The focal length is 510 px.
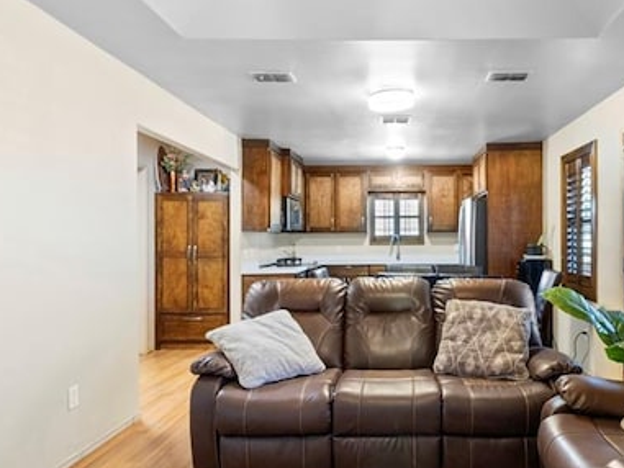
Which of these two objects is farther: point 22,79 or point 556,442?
point 22,79

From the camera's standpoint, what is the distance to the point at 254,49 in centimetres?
306

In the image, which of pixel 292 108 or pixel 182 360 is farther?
pixel 182 360

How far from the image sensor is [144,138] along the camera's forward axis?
5.79m

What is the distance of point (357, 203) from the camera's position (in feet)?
24.1

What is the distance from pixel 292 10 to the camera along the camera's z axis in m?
2.80

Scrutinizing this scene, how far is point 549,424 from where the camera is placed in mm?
2063

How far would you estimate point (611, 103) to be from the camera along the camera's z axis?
3.68 meters

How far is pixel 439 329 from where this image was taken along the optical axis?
10.5ft

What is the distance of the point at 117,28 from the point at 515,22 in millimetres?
2138

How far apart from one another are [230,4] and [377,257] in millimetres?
5052

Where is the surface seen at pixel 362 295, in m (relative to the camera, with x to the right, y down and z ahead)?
(0.35, 0.40, 3.32)

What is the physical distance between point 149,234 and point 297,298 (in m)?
3.15

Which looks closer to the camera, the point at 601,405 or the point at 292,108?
the point at 601,405

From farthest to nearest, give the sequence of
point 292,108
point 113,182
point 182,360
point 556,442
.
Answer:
point 182,360 → point 292,108 → point 113,182 → point 556,442

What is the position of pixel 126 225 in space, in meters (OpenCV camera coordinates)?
(-1.20, -0.06, 3.60)

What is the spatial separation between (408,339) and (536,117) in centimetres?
258

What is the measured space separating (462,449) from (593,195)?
264cm

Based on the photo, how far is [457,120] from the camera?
15.0 feet

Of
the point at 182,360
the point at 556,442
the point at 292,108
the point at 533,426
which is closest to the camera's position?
the point at 556,442

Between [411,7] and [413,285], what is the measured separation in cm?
168

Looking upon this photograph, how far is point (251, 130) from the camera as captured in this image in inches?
213

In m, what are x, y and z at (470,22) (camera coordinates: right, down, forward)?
(0.87, -1.15, 2.69)
